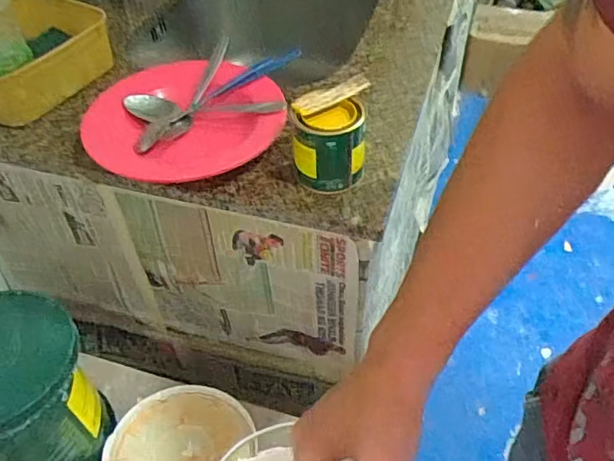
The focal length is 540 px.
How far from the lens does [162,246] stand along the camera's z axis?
68.0 centimetres

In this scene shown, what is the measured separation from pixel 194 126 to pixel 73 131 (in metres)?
0.15

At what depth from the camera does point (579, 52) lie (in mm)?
308

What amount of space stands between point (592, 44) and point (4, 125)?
2.064ft

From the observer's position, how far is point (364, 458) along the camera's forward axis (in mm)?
376

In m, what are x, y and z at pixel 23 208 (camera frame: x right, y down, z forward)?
(-0.388, -0.030, 0.733)

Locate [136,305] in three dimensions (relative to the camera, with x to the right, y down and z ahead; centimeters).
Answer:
(-26.3, 11.7, 82.8)

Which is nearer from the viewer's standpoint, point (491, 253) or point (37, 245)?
point (491, 253)

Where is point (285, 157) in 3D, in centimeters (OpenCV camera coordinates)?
(-2.4, -8.1, 59.3)

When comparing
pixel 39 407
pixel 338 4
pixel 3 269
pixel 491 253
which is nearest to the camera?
pixel 491 253

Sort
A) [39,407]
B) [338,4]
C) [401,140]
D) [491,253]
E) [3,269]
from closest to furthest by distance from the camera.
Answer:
1. [491,253]
2. [39,407]
3. [401,140]
4. [3,269]
5. [338,4]

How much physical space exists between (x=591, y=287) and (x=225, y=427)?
4.553 ft

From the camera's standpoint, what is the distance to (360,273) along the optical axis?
0.61 m

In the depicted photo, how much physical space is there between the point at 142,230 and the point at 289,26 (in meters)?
0.71

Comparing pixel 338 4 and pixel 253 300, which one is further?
pixel 338 4

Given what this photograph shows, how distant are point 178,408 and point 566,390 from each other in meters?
0.47

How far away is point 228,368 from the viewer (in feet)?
2.87

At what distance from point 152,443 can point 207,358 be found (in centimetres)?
22.0

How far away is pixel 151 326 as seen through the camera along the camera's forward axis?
2.836 feet

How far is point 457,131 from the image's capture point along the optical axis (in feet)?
7.68

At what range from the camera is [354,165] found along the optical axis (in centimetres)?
53.1

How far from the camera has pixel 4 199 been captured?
0.73m
